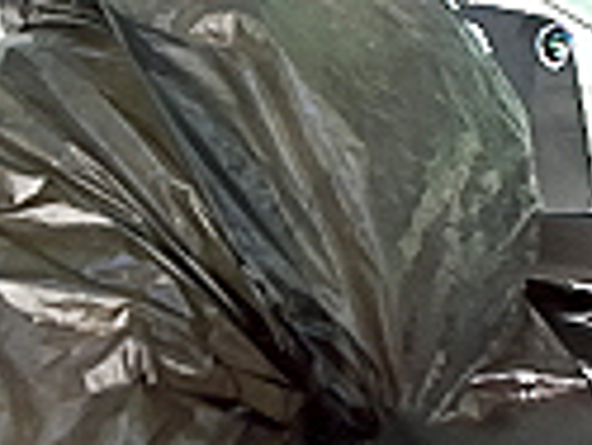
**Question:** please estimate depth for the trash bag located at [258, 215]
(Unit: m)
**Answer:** 0.127 metres.

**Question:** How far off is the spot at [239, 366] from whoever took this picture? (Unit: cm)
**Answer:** 12.6 centimetres.

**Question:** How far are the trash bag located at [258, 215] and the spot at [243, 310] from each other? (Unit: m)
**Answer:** 0.028 metres.

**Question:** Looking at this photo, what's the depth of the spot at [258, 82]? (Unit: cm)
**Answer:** 13.2 centimetres.

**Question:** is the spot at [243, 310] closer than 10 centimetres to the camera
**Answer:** No.

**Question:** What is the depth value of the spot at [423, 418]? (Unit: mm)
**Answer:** 124 millimetres.

